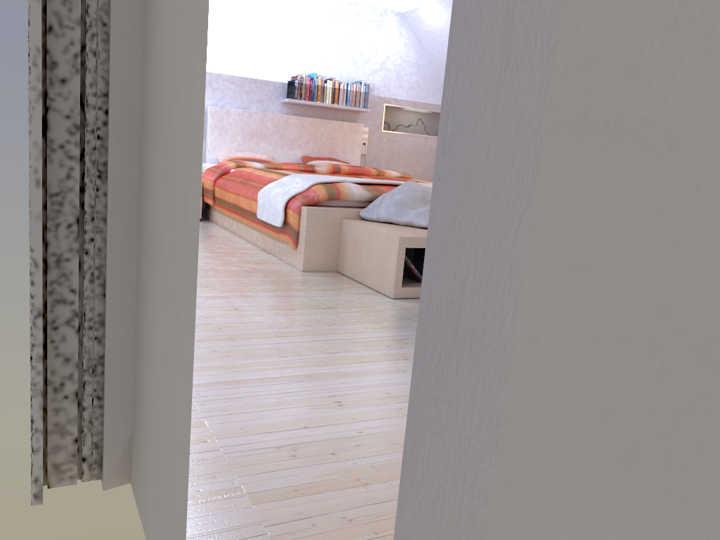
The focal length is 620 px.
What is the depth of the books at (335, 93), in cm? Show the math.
Opposite edges: (333, 78), (330, 104)
True size ≈ 26.4 cm
Apparent size = √((333 - 330)² + (104 - 78)²) = 26 px
Depth = focal length · true size / apparent size = 620 · 26.4 / 26 = 629.5 cm
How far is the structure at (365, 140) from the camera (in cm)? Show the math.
Opposite edges: (366, 127), (363, 154)
True size ≈ 30.0 cm
Apparent size = √((366 - 363)² + (154 - 127)²) = 27 px
Depth = focal length · true size / apparent size = 620 · 30.0 / 27 = 688.9 cm
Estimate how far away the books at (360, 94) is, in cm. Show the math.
Opposite edges: (361, 80), (358, 107)
True size ≈ 28.6 cm
Apparent size = √((361 - 358)² + (107 - 80)²) = 27 px
Depth = focal length · true size / apparent size = 620 · 28.6 / 27 = 656.7 cm
